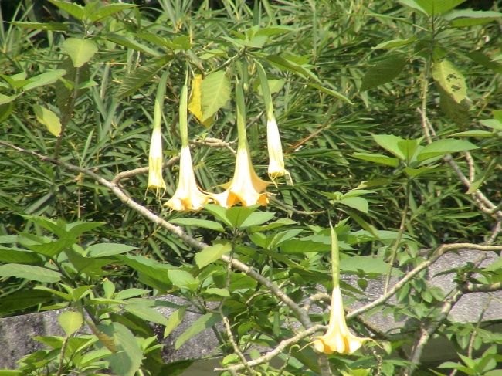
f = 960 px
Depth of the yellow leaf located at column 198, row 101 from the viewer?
224 centimetres
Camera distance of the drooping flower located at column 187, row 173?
199 centimetres
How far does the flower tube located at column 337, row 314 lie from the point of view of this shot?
190 centimetres
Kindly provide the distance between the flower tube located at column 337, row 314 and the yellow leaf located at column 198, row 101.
64 centimetres
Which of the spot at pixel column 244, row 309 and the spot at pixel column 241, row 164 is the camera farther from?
the spot at pixel column 244, row 309
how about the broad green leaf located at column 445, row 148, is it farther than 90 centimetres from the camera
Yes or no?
yes
